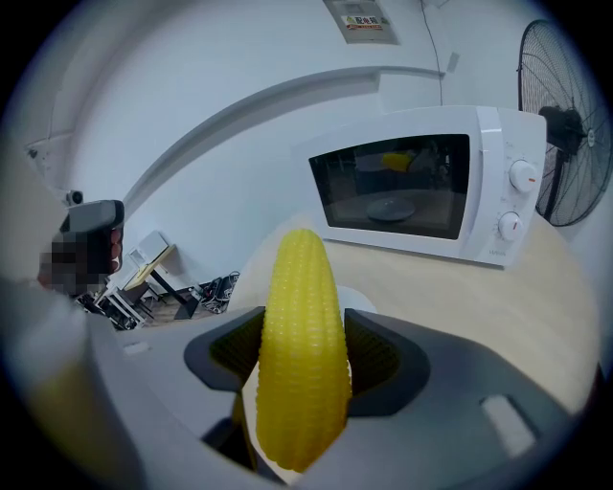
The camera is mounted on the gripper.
> Depth of the spot at (359, 151) from the viewer? Round it. Don't use digits.
twenty-one centimetres
> Where in the image can you see the corn cob? Don't guess: give 'n/a' if it isn't shown.
(299, 287)
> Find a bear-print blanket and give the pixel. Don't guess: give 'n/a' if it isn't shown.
n/a
